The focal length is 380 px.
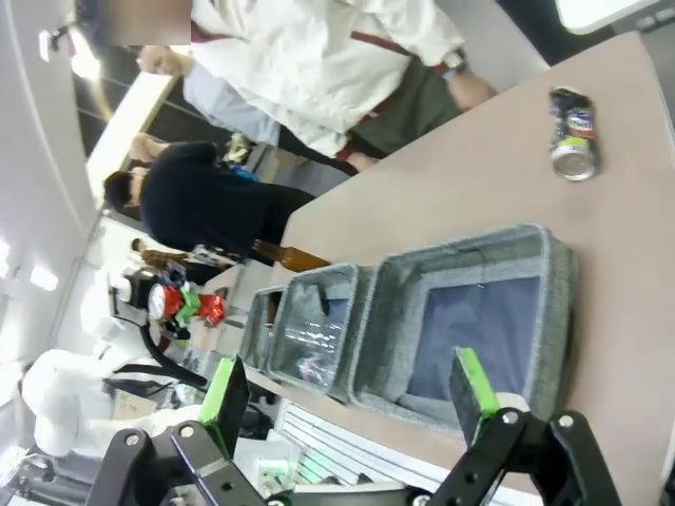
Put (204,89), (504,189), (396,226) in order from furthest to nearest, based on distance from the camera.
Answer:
(204,89) → (396,226) → (504,189)

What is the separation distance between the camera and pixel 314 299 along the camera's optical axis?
0.848m

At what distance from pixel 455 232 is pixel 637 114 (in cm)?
33.2

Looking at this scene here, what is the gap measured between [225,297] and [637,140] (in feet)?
7.609

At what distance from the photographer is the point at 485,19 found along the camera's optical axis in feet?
7.461

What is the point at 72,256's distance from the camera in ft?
14.754

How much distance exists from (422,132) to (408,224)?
32.1 centimetres

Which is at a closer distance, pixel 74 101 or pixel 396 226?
pixel 396 226

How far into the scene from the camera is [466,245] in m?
0.447

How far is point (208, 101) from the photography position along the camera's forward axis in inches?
62.97

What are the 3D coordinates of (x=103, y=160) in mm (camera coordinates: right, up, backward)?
(-3453, 1477, -4775)

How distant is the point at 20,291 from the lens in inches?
115.36

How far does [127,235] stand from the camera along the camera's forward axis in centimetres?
553.2

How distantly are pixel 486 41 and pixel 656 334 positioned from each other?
2.582 meters

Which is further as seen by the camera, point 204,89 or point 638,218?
point 204,89

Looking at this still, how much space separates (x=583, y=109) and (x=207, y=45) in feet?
2.425

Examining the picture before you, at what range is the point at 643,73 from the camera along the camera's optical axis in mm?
334

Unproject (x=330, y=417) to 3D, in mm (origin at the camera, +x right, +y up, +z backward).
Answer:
(-14, -300, -689)

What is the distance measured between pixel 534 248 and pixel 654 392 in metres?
0.216

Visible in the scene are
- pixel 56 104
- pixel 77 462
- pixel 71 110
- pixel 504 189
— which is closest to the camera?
pixel 504 189

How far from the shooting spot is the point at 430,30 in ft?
2.027

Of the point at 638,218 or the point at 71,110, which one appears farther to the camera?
the point at 71,110

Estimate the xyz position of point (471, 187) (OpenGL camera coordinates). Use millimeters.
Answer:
(215, 119, -583)
